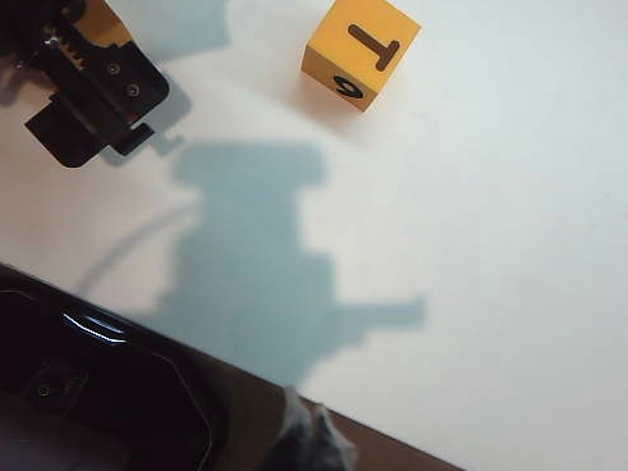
**Is the yellow cube less than 37 centimeters from the gripper's fingertips?**
yep

